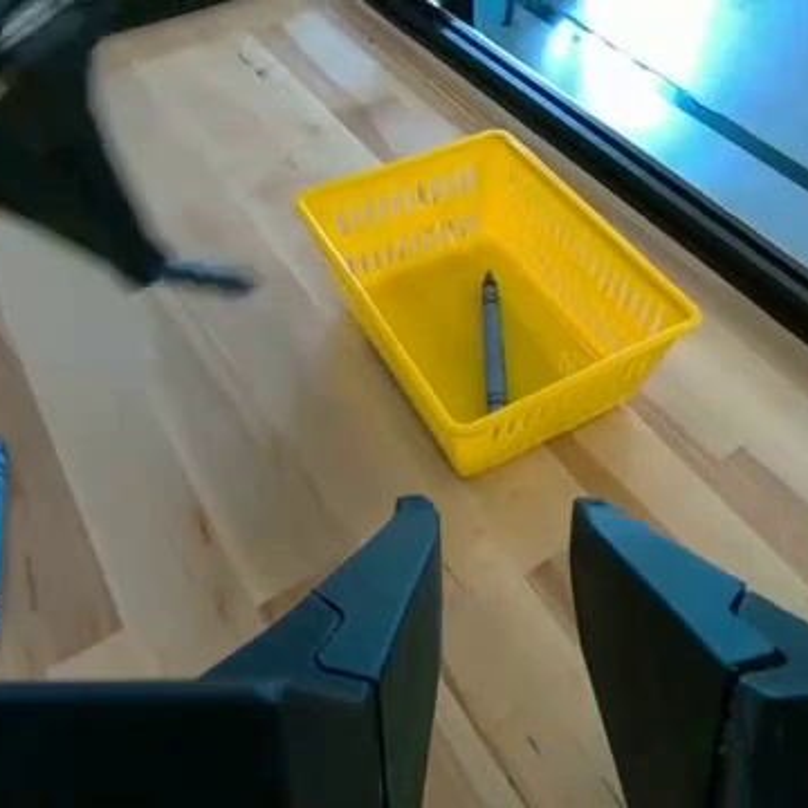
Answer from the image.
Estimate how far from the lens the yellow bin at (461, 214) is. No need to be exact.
37 centimeters
